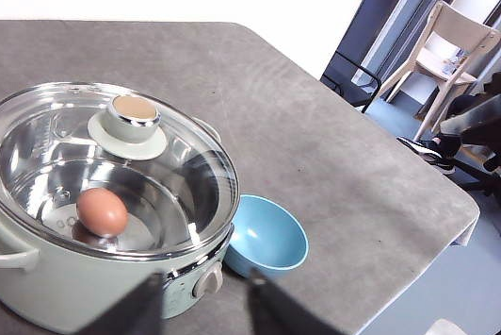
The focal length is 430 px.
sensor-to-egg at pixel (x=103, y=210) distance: 16.6 in
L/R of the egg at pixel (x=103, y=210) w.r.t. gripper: left
